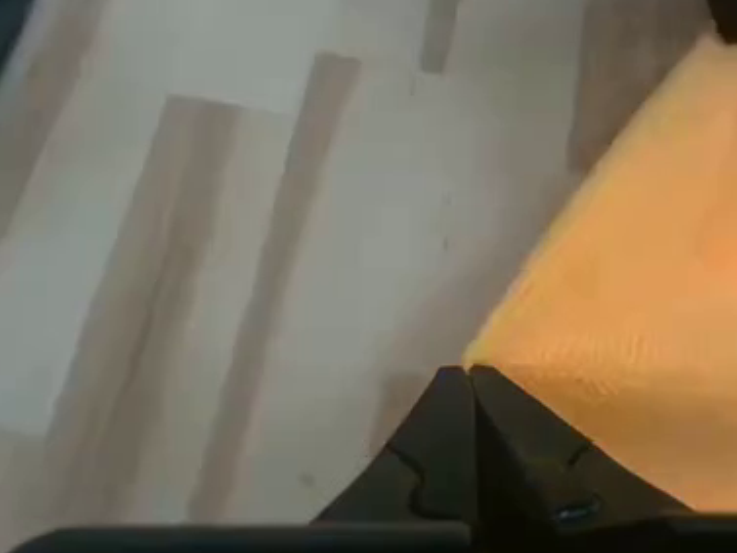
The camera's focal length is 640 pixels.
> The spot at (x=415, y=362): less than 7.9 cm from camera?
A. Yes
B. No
B. No
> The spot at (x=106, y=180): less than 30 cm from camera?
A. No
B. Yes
B. Yes
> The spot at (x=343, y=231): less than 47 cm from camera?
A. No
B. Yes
B. Yes
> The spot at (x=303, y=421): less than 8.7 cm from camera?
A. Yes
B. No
B. No
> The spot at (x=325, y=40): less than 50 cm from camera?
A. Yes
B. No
A. Yes
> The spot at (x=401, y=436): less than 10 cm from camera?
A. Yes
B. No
A. Yes
